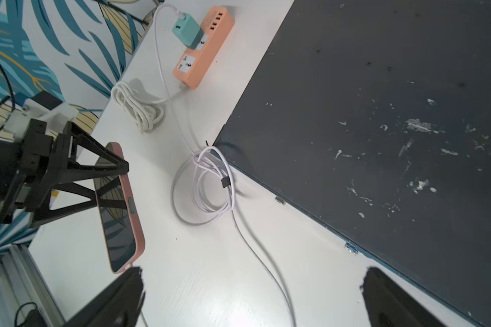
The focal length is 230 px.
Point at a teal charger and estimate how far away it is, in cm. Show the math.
Position in the image: (187, 32)
Opposite edges: (180, 40), (197, 23)
Span in the image = sqrt((197 - 180)^2 + (40 - 23)^2) = 24 px
Actual span: about 4.5 cm
Distance = focal length * actual span / span in the image = 230 * 4.5 / 24 = 43.1 cm
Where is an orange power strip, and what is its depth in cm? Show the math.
Position in the image: (204, 48)
Opposite edges: (182, 82), (226, 9)
Span in the image = sqrt((226 - 182)^2 + (82 - 9)^2) = 85 px
Actual span: about 15.9 cm
Distance = focal length * actual span / span in the image = 230 * 15.9 / 85 = 43.0 cm
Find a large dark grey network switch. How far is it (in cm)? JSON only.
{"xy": [424, 108], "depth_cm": 24.0}
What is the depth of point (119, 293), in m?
0.080
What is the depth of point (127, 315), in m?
0.085
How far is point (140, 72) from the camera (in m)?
0.557
